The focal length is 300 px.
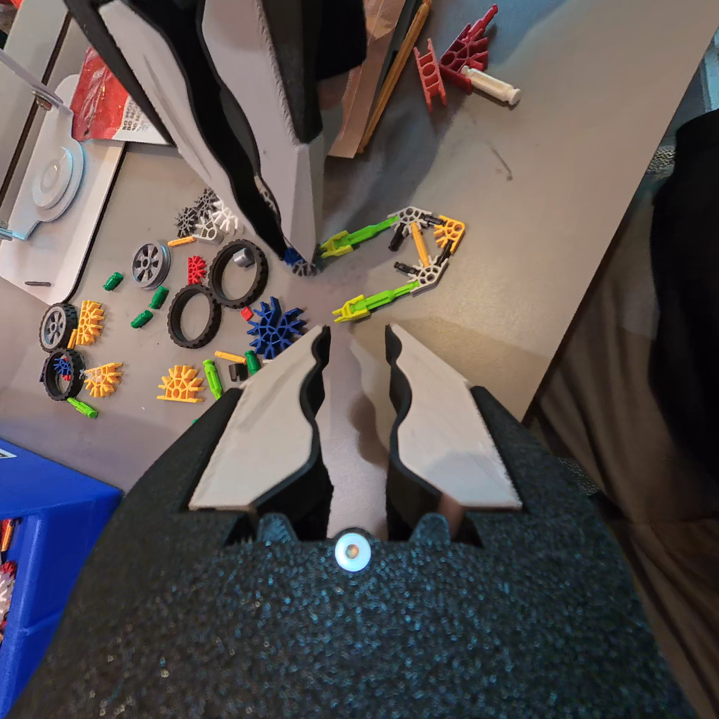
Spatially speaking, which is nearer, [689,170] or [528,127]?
[528,127]

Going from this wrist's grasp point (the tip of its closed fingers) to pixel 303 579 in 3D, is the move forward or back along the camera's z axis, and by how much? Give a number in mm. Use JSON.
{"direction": "back", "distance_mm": 104}

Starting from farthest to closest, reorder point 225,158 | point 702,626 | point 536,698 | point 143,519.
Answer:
point 702,626 → point 225,158 → point 143,519 → point 536,698

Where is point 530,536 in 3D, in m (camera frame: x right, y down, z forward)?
(0.032, 0.034, 0.057)

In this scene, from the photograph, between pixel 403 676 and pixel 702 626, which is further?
pixel 702 626

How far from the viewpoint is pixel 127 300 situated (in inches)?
9.50

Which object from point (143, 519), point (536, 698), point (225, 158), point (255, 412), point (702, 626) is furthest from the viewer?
point (702, 626)

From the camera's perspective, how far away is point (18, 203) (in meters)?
0.327

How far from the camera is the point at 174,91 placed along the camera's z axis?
112 millimetres

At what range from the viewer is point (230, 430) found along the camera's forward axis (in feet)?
0.260

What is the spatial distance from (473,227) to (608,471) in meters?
0.184

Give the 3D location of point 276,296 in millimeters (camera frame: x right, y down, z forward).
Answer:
(-51, -39, 186)

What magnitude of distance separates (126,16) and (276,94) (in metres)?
0.055

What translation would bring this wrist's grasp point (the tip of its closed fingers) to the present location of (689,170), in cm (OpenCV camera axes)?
(19.7, -9.7, 2.8)

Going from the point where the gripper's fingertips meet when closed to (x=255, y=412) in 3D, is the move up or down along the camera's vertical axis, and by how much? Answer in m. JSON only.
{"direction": "down", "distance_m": 0.030}

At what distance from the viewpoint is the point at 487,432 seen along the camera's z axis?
0.259 ft

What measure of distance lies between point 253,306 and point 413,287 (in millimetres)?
103

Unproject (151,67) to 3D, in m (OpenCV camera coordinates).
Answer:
(-0.074, -0.104, 0.108)

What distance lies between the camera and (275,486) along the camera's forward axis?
6.6 cm

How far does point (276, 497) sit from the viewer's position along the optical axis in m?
0.065

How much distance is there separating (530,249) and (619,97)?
0.072m

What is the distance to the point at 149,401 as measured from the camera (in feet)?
0.713

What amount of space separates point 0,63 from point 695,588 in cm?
89.1

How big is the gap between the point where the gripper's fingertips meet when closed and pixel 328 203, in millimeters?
84

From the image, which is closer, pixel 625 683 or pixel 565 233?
pixel 625 683

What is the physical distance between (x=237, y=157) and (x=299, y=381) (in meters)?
0.109

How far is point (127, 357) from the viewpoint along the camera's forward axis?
0.233m
